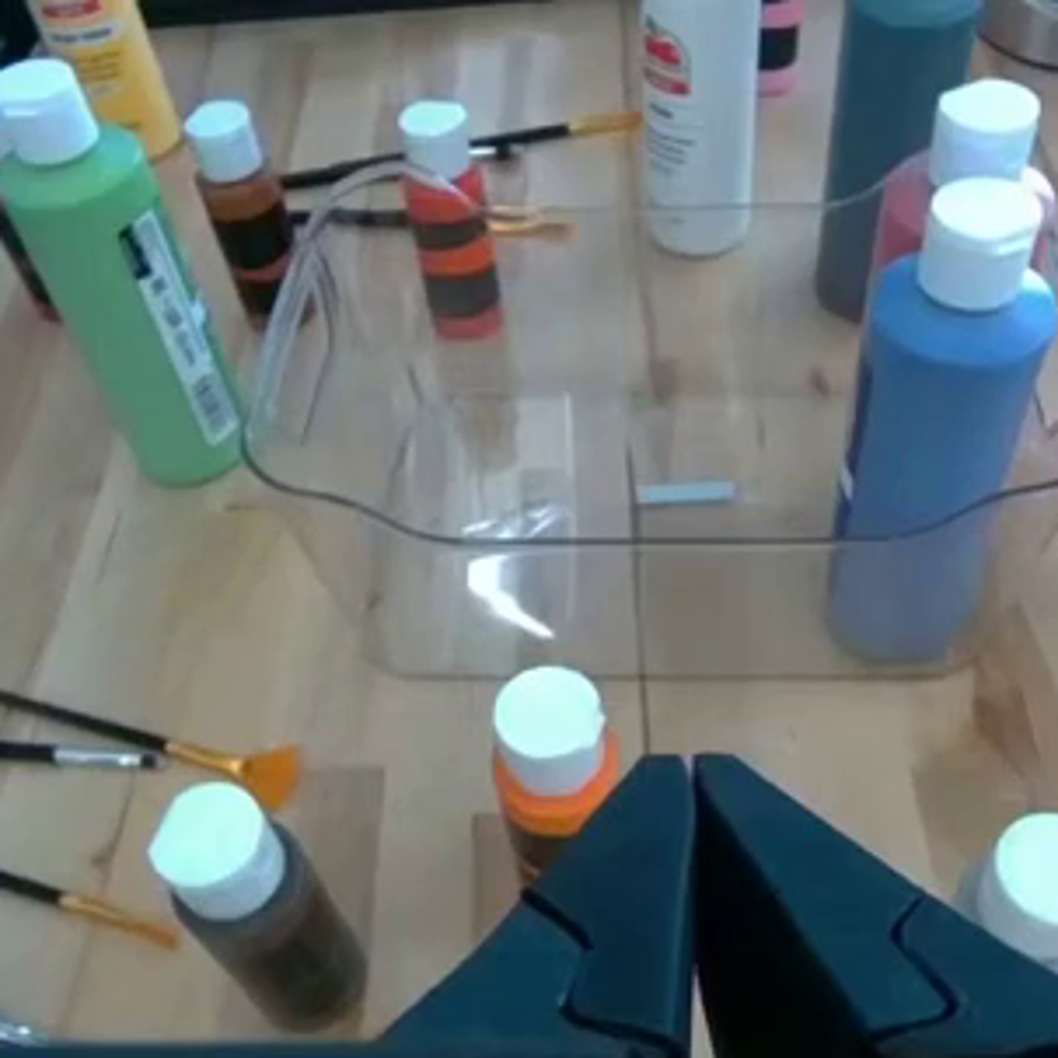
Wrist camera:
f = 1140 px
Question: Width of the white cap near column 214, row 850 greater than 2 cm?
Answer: Yes.

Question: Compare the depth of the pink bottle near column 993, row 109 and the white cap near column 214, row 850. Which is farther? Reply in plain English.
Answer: The pink bottle is further.

